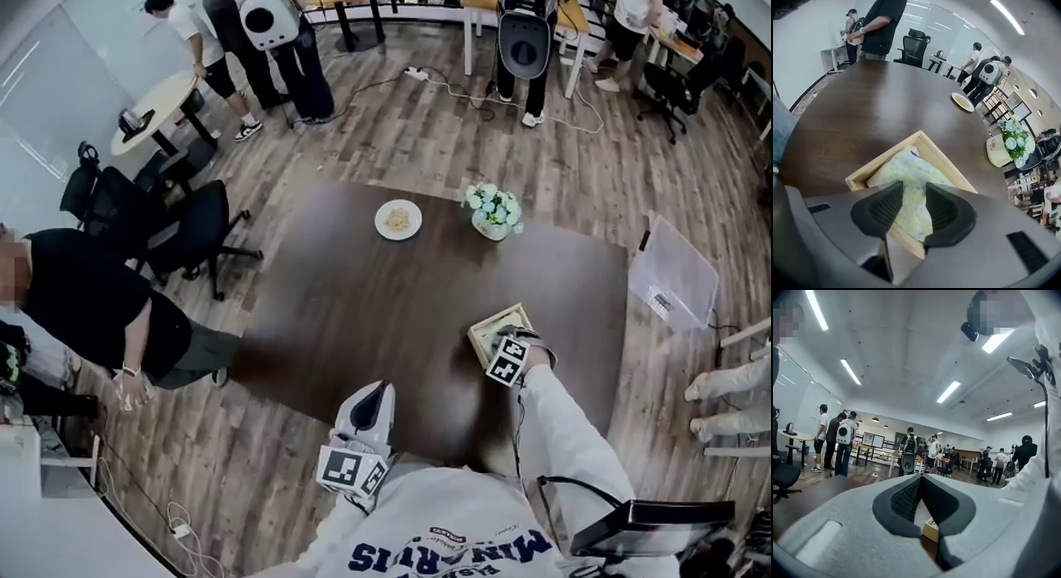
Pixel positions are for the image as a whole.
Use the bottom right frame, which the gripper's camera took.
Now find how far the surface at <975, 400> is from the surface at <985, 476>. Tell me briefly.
Approximately 333 centimeters.
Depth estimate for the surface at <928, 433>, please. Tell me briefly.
Looks like 689 centimeters.
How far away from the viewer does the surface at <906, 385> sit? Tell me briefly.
The surface at <906, 385> sits about 356 centimeters away.
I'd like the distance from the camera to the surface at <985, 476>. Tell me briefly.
That's 267 centimeters.
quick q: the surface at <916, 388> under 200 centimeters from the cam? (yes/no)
No
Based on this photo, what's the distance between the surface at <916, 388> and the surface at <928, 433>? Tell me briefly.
Best guess: 398 centimeters.
